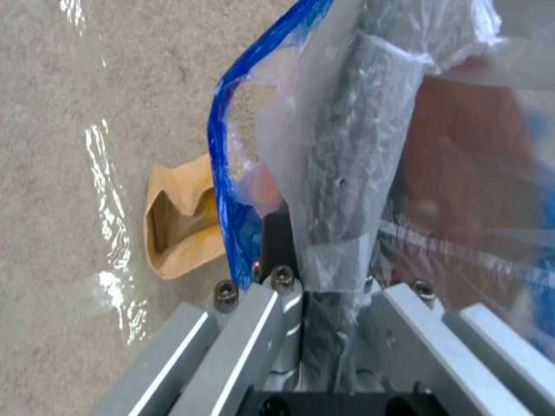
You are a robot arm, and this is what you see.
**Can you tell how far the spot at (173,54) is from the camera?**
~422 mm

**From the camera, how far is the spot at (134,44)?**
~406 mm

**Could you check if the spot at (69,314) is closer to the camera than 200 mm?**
nope

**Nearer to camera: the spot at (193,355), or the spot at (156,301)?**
the spot at (193,355)

